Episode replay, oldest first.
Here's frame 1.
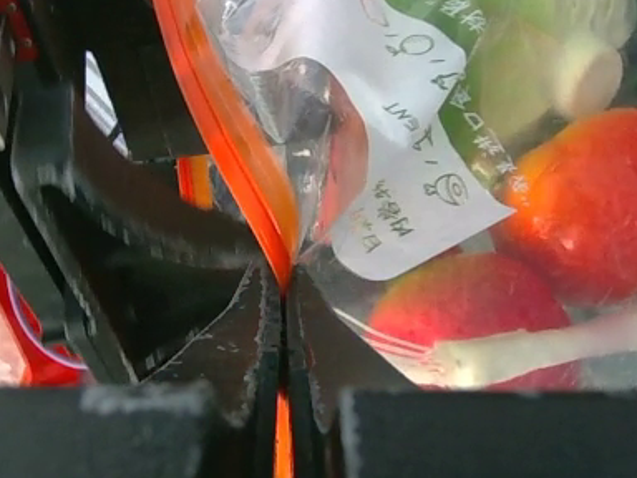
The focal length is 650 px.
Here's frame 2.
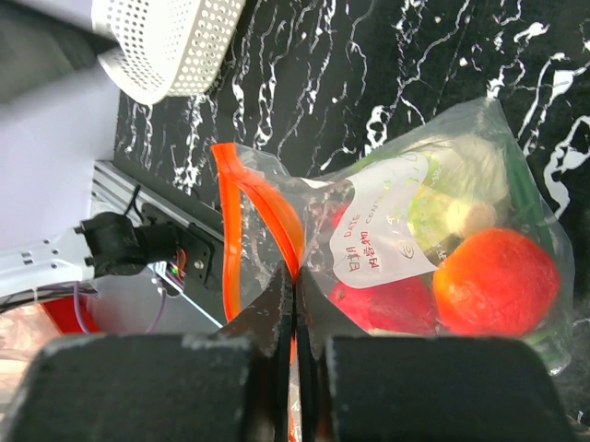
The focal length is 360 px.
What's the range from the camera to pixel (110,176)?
28.8in.
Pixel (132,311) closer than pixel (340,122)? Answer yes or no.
No.
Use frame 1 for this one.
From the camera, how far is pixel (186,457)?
1.4in.
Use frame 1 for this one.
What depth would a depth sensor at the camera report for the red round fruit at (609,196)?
9.2in.
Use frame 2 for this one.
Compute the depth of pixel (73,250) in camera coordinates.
18.3in.
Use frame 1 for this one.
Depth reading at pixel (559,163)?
9.1in.
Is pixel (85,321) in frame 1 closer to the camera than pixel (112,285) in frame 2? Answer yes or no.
Yes.
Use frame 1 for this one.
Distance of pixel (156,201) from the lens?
5.9in.
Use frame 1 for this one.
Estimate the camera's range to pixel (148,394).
1.4in.
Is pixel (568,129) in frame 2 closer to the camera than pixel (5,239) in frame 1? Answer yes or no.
No.
